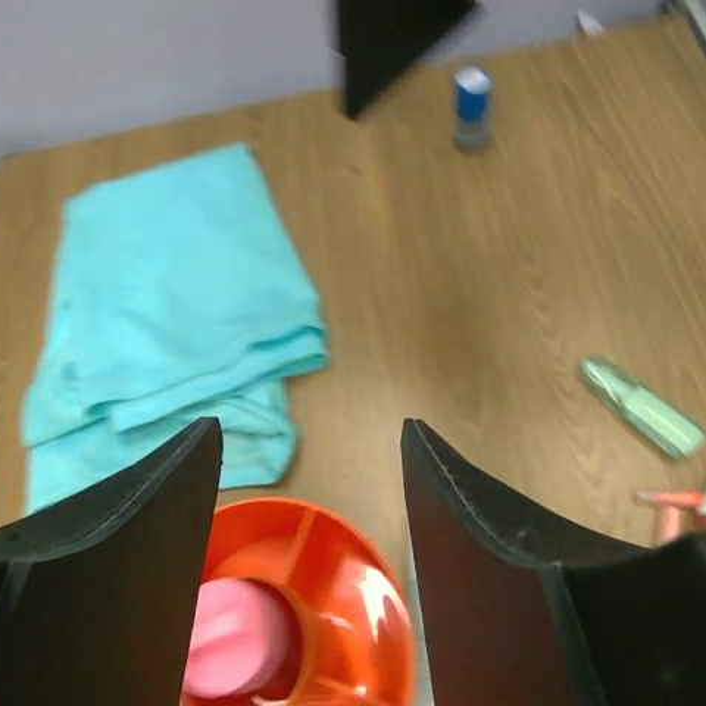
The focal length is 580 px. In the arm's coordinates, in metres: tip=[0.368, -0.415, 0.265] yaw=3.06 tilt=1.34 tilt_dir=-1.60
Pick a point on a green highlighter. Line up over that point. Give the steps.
Green highlighter: pixel (659, 422)
Where the gripper would land: (416, 558)
Error right in the image ≈ 0.159 m
Error up in the image ≈ 0.075 m
Image right, in the arm's axes = (cos(yaw), sin(yaw)) = (cos(3.06), sin(3.06)) = (-0.997, 0.082)
Image up, in the arm's axes = (-sin(yaw), cos(yaw)) = (-0.082, -0.997)
Move = error right · image right + error up · image up = 0.159 · (-0.997, 0.082) + 0.075 · (-0.082, -0.997) = (-0.165, -0.062) m
Goal = tip + move = (0.368, -0.415) + (-0.165, -0.062) = (0.203, -0.477) m
Distance to move = √((-0.165)² + (-0.062)²) = 0.176 m
Lined up to begin with (within 0.02 m)? 0.176 ≥ 0.02, so no
